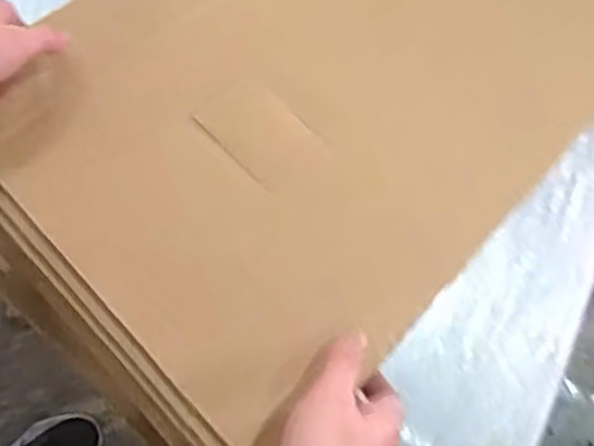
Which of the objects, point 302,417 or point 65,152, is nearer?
point 302,417

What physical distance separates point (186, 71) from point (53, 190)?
13.8 centimetres

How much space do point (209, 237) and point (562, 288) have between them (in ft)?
1.595

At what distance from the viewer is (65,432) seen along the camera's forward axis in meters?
1.355

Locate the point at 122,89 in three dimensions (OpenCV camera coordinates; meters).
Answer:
(-0.130, -0.098, 0.538)

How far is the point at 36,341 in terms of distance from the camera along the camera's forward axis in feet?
4.577

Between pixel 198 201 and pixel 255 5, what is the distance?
0.619 feet

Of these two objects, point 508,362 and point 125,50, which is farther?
point 508,362

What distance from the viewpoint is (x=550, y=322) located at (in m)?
0.857

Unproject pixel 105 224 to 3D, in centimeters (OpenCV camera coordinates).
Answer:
(-13.3, 0.1, 50.9)

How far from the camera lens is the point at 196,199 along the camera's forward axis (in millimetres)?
530

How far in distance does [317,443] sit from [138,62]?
295 millimetres

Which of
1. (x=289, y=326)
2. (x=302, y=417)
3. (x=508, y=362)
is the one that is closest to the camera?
(x=302, y=417)

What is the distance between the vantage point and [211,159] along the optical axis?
0.541 m

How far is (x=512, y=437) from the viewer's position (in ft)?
2.663

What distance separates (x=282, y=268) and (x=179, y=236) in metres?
0.074

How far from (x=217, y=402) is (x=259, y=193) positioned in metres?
0.146

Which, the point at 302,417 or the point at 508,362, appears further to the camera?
the point at 508,362

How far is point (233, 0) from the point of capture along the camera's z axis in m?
0.609

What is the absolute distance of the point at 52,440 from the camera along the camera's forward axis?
1.343 metres

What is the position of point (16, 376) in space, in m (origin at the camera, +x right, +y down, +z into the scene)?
(-0.517, 0.281, 1.370)

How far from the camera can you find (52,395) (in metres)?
1.370

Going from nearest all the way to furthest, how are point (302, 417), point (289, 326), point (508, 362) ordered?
point (302, 417) → point (289, 326) → point (508, 362)
